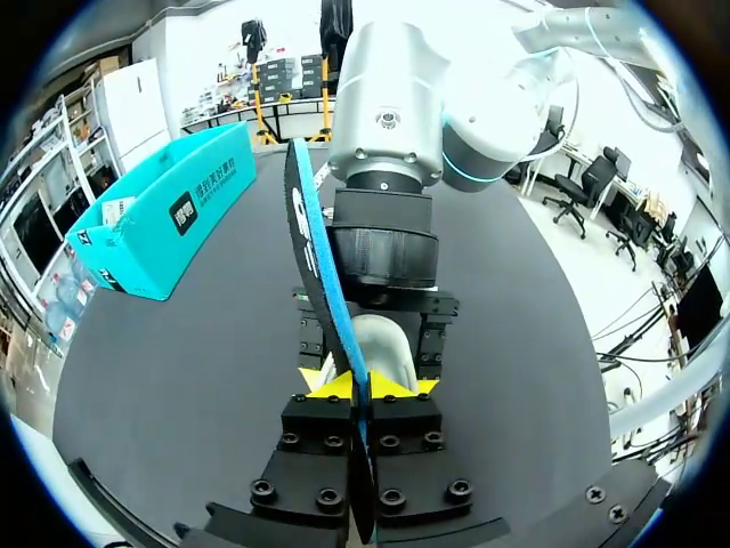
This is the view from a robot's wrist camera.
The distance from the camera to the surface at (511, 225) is 43.6 centimeters.
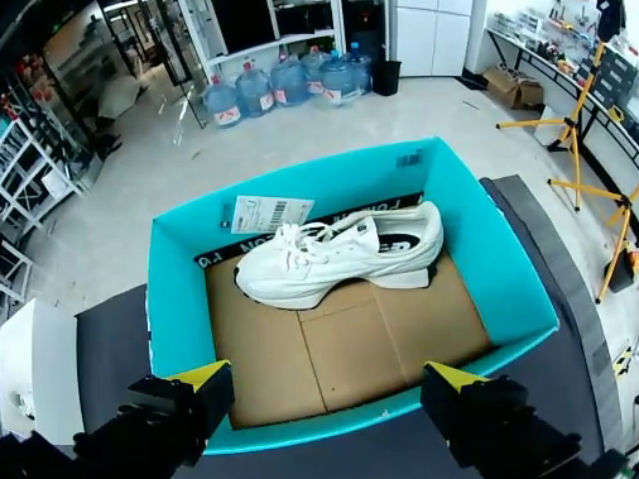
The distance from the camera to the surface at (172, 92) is 297.9 centimeters.
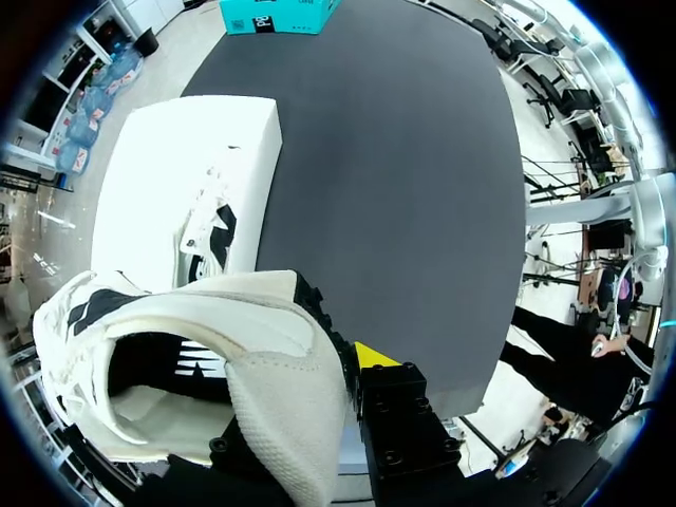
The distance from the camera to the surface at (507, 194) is 46.4 centimeters.
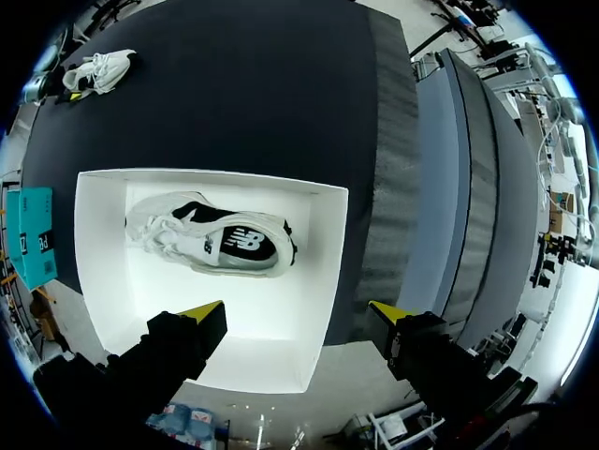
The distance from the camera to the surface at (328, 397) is 39.1 centimeters.
